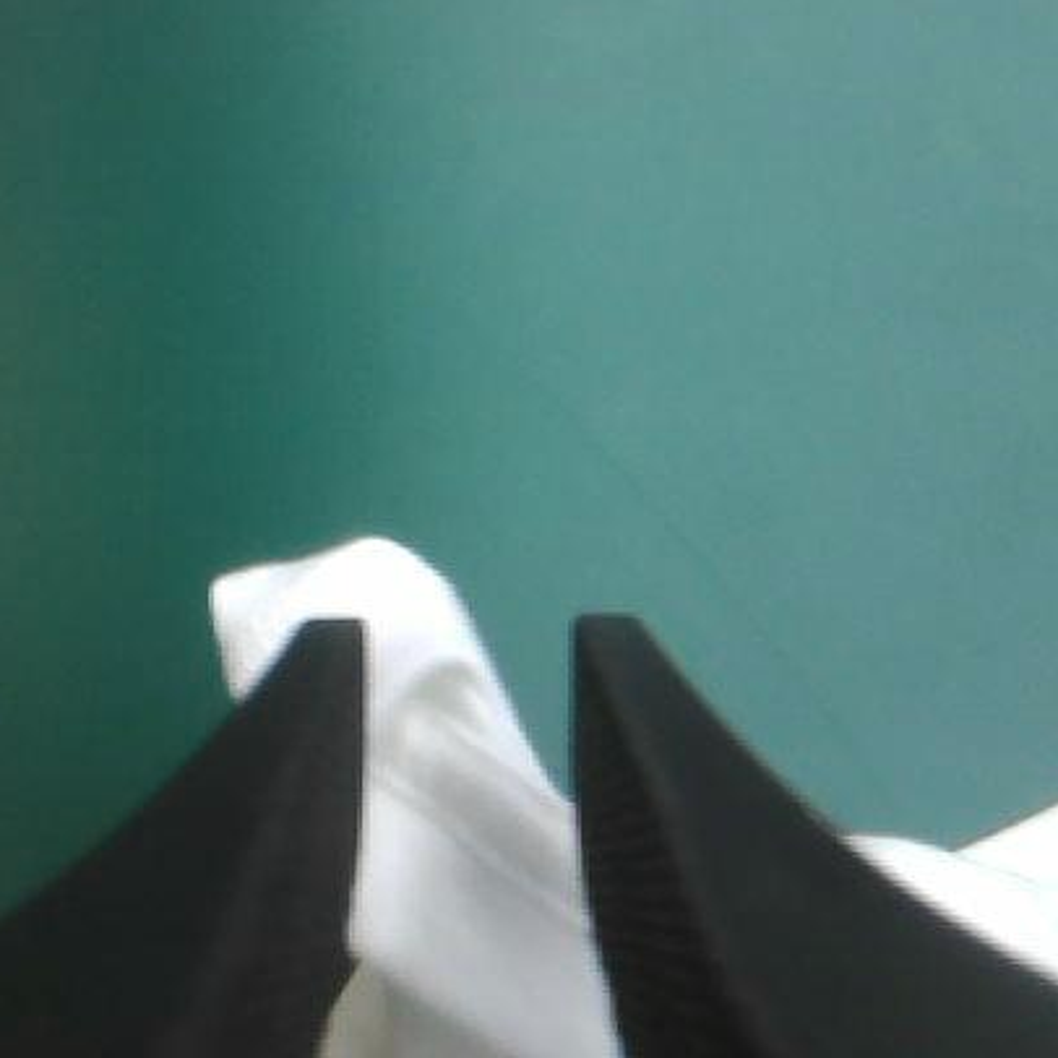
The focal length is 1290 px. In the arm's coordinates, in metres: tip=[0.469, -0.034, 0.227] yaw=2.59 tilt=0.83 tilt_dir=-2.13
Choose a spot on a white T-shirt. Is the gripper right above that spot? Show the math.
White T-shirt: pixel (454, 876)
Spot straight below the gripper: (475, 860)
Offset right in the picture: about -0.004 m
Offset up in the picture: about -0.003 m
Picture right, in the arm's axes = (cos(yaw), sin(yaw)) = (cos(2.59), sin(2.59)) = (-0.852, 0.524)
Picture up, in the arm's axes = (-sin(yaw), cos(yaw)) = (-0.524, -0.852)
Move = offset right * picture right + offset up * picture up = -0.004 * (-0.852, 0.524) + (-0.003) * (-0.524, -0.852) = (0.005, 0.000) m
Goal = tip + move = (0.469, -0.034) + (0.005, 0.000) = (0.474, -0.034) m
Distance to move = sqrt(0.005^2 + 0.000^2) = 0.005 m
Lined up (within 0.02 m)? 0.005 < 0.02, so yes
